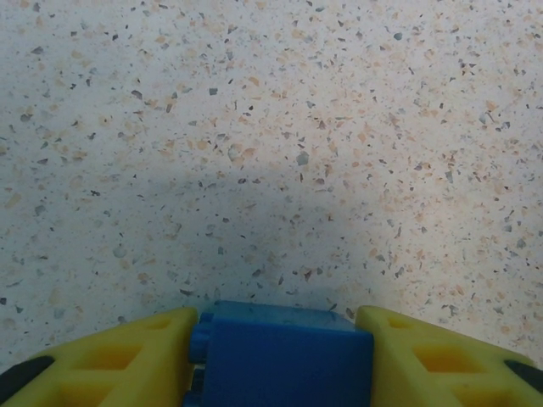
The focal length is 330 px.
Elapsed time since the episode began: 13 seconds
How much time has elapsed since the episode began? 13 seconds have elapsed since the episode began.
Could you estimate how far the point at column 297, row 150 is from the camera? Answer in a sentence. The distance between the lens and the point at column 297, row 150 is 0.115 m.
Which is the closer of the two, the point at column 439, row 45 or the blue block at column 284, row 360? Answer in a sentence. The nearer to the camera, of the point at column 439, row 45 and the blue block at column 284, row 360, is the blue block at column 284, row 360.
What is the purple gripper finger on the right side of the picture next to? The finger on the right is yellow, not purple, and it is next to a blue object.
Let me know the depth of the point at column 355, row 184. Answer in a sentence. From the lens, the point at column 355, row 184 is about 0.116 m away.
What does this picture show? A gripper with yellow fingers has a blue object between them, above a pale surface speckled with small grey, tan and brown flecks.
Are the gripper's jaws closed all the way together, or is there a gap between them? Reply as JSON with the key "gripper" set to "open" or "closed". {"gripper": "open"}
